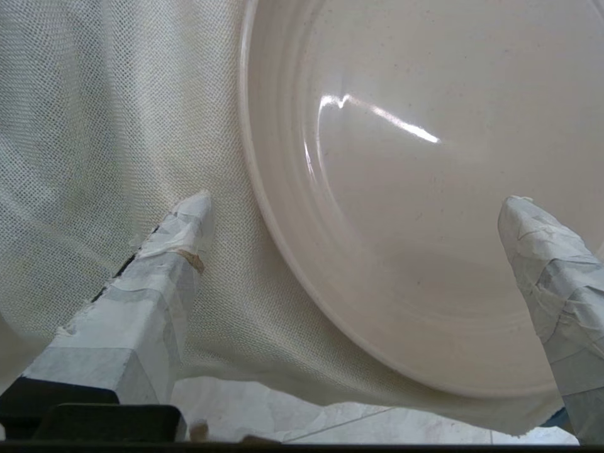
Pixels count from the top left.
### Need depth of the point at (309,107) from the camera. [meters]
It's roughly 0.145 m from the lens.

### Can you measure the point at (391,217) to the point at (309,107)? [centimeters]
~4.9 cm

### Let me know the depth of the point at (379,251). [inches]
Somewhere near 5.7 in.

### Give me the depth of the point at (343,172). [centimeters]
Approximately 14.9 cm.

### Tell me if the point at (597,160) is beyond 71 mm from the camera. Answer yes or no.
Yes

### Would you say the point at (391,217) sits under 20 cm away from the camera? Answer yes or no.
Yes

